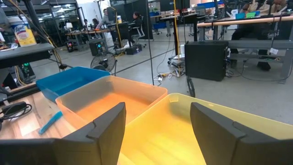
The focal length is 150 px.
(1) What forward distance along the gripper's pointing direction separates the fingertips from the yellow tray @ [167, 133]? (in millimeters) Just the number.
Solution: 165
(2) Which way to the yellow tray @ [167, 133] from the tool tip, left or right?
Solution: right
